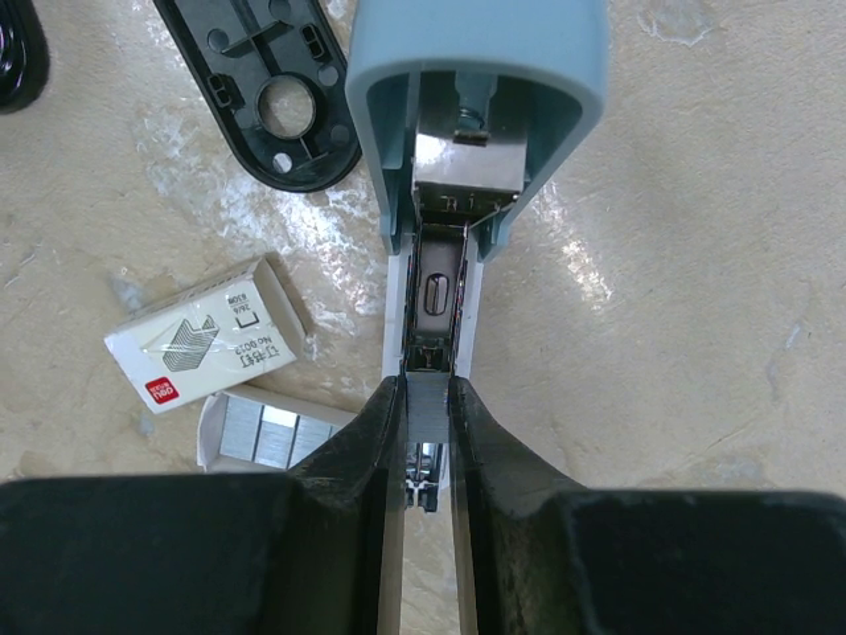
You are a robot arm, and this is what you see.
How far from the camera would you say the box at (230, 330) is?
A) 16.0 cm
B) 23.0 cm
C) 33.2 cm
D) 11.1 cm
A

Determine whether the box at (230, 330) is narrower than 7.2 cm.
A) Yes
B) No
A

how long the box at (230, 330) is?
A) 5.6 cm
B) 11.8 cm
A

